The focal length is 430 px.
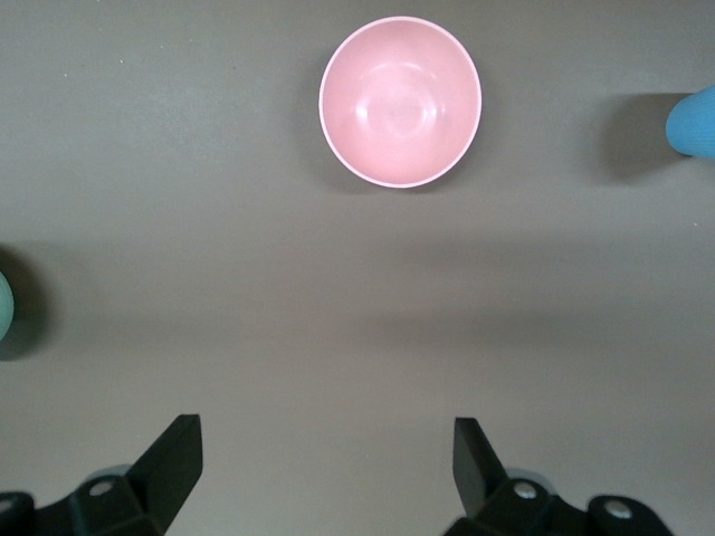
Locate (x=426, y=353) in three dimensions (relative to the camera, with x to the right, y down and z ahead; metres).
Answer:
(0.071, 0.091, 0.469)

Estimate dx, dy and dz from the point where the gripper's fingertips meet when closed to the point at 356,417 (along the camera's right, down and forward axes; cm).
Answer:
(0.7, 10.7, 32.5)

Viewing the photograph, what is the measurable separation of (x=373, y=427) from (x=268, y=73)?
389mm

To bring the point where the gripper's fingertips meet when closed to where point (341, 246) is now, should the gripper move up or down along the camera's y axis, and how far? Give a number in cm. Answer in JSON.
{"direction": "up", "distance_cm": 8.4}

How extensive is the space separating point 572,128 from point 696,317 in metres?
0.243

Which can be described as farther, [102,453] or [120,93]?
[102,453]

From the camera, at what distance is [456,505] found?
0.513 metres

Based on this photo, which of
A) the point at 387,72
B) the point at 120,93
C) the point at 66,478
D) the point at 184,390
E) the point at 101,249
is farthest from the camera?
the point at 66,478

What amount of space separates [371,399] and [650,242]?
1.097 feet

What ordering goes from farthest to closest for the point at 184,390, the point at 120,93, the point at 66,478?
1. the point at 66,478
2. the point at 184,390
3. the point at 120,93

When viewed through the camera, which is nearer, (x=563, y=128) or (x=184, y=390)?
(x=563, y=128)

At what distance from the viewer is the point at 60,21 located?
15.89 inches

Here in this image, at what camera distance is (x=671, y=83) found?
40.0 cm

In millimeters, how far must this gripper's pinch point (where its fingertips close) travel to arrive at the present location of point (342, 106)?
304

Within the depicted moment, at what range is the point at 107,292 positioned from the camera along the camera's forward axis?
46.5cm

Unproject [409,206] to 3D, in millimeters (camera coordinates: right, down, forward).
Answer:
(49, -64, 434)

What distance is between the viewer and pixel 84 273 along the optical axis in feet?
1.510

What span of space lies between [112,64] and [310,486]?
0.500 m

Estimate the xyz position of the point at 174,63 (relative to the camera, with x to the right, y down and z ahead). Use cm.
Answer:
(-17.7, -19.7, 40.9)

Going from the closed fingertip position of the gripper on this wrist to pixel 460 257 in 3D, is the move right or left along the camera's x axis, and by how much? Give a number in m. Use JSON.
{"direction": "right", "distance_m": 0.114}

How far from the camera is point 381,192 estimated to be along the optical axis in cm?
43.2

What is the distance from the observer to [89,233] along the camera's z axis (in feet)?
1.477

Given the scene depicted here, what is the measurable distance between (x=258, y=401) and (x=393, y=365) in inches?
6.25

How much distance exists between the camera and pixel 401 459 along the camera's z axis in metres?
0.500

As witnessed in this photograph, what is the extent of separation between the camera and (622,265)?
44.1cm

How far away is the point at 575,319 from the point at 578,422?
12.3 cm
